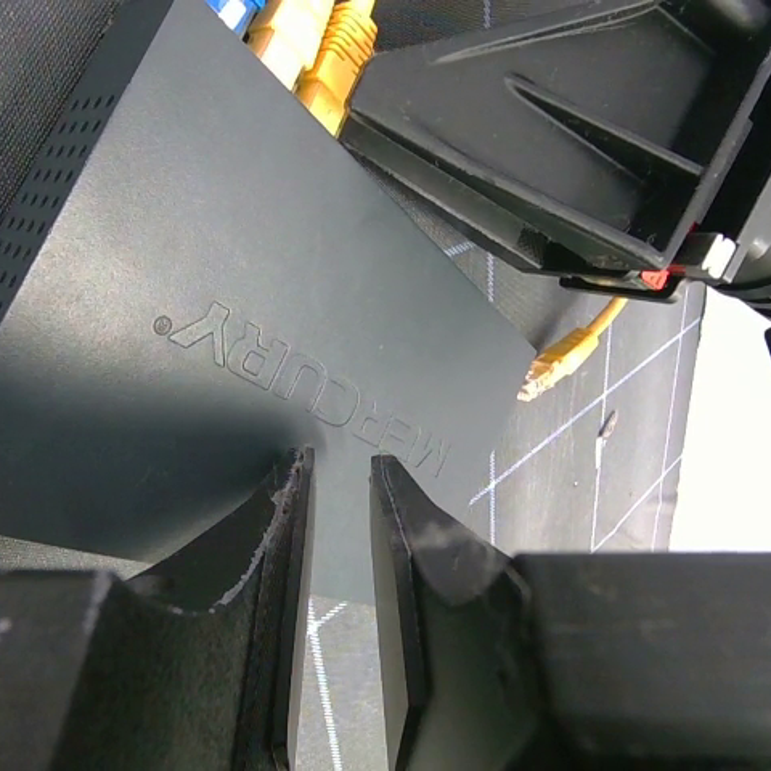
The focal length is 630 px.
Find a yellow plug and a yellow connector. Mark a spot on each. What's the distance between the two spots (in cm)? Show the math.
Yellow plug: pixel (561, 360), depth: about 26.6 cm
Yellow connector: pixel (285, 32), depth: about 13.0 cm
Offset in the image plane: about 11.9 cm
Depth offset = 26.6 - 13.0 = 13.6 cm
Total distance = sqrt(offset in the image plane^2 + depth offset^2) = sqrt(11.9^2 + 13.6^2) = 18.1 cm
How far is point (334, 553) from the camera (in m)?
0.17
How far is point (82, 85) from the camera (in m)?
0.12
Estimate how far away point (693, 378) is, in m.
0.44
